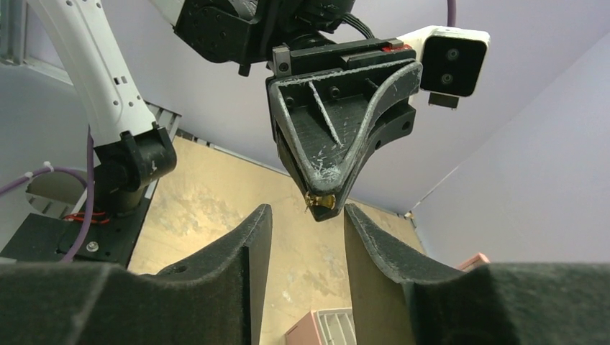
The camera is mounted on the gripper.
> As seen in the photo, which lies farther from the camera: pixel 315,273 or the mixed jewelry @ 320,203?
pixel 315,273
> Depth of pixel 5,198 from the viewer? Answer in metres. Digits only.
0.397
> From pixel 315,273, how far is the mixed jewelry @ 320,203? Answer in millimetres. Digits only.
482
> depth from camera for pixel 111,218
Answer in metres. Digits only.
0.444
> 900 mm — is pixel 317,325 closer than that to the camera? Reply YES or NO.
YES
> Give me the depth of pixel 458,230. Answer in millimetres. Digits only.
838
